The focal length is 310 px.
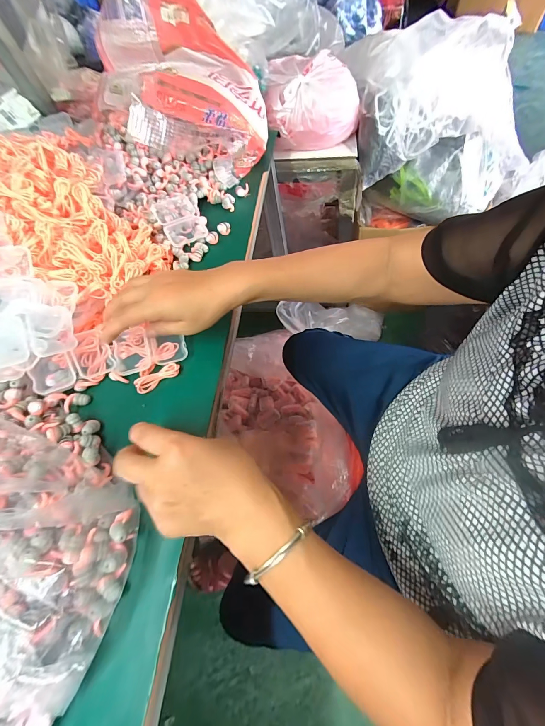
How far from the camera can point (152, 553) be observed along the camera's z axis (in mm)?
315

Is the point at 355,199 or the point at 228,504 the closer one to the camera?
the point at 228,504

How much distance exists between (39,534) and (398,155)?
846 mm

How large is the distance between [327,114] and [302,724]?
130.6 centimetres

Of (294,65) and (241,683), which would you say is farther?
(241,683)

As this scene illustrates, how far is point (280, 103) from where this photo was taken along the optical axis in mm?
586

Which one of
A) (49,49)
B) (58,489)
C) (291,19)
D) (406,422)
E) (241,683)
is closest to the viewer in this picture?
(58,489)

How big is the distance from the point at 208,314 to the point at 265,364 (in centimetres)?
55.7

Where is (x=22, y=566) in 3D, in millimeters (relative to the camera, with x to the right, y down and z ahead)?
(-180, 146, 275)

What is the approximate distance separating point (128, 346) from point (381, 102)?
2.417 ft

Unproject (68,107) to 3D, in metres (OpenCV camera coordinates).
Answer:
(-0.431, -0.552, 0.662)

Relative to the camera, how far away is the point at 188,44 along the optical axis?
0.487 metres

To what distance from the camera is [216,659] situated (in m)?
0.855

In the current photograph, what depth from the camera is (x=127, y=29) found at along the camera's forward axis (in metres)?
0.471

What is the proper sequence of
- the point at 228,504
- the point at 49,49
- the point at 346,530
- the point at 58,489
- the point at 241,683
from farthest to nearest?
the point at 241,683, the point at 49,49, the point at 346,530, the point at 58,489, the point at 228,504

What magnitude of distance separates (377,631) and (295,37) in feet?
3.698

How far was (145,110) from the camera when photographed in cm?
46.1

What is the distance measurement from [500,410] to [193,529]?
257 mm

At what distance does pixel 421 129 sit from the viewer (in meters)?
0.618

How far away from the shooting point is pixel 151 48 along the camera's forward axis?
492 mm

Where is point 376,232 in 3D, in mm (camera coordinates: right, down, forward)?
(302, -374, 823)

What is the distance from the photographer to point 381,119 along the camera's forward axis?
0.617 metres
